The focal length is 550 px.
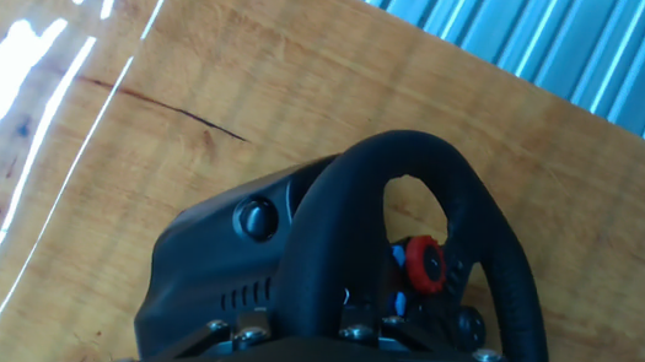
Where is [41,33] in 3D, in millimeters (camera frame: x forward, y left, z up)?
(489, 250, 131)

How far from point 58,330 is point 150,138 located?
185 millimetres

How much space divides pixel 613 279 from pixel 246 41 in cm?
40.5

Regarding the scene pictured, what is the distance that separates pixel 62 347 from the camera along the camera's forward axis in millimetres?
485

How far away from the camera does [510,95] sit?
522mm

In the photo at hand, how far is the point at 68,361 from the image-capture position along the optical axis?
486mm

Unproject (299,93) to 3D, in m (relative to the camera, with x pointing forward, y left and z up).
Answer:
(0.507, 0.021, 0.080)

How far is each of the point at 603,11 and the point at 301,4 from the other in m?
0.291

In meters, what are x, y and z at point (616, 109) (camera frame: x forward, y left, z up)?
(0.534, -0.280, 0.068)

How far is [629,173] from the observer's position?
529mm

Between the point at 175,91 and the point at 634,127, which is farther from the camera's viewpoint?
the point at 634,127

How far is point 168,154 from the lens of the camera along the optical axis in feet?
1.629

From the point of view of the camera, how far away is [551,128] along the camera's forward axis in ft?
1.720

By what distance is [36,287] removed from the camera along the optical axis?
48.5cm

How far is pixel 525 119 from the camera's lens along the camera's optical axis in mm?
523

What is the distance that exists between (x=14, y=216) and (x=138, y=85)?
0.157 metres

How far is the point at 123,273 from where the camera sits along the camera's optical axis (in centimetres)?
49.1

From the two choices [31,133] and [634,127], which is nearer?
[31,133]

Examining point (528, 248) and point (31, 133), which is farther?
point (528, 248)

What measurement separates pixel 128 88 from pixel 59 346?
0.233 meters

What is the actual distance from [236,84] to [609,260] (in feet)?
1.256
